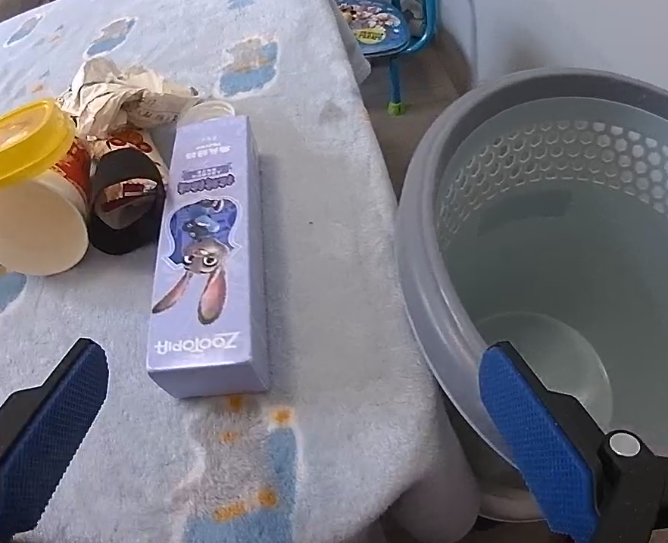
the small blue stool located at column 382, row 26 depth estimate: 848 mm
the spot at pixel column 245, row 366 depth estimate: 169 mm
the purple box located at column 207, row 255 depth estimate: 195 mm
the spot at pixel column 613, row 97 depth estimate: 260 mm
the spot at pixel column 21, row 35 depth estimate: 473 mm
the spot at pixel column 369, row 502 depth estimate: 164 mm
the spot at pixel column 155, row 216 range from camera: 231 mm
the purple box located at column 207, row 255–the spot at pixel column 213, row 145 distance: 74 mm
